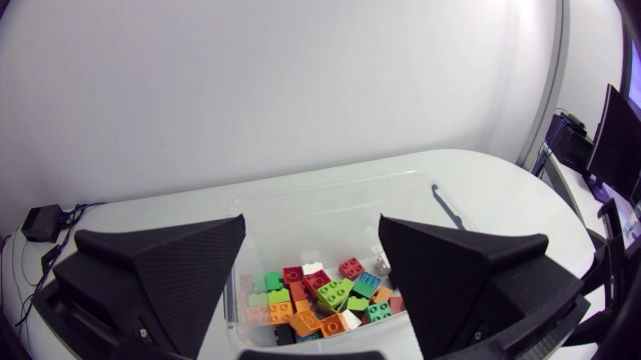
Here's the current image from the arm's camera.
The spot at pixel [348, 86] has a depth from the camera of 506 mm.
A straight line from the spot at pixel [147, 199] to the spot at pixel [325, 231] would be 486 mm long.
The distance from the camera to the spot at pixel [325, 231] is 314 mm.
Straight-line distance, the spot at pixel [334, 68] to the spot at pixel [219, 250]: 470 mm.
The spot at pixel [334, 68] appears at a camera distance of 472 mm.
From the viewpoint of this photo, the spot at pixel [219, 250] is 80 mm away.
